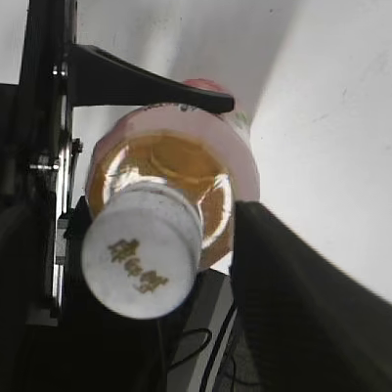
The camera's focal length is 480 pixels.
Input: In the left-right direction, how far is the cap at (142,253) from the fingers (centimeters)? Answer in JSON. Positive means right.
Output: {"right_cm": 0.2}
